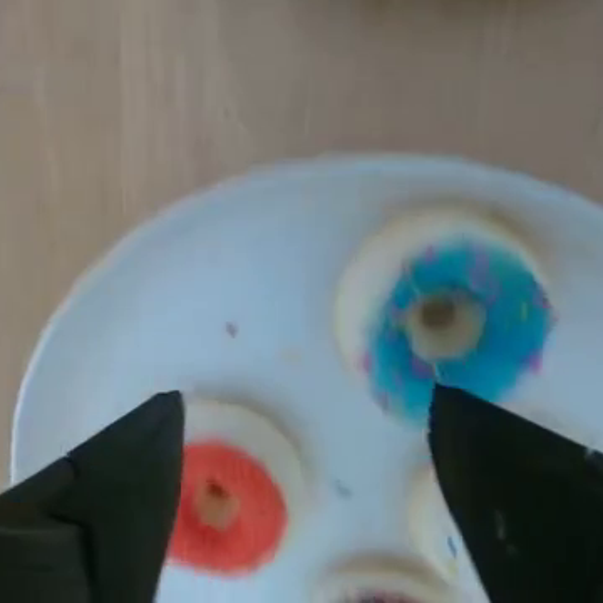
Find: distance between gripper tips and the white plate near (213,287). Tell me briefly.
It's 0.050 meters.
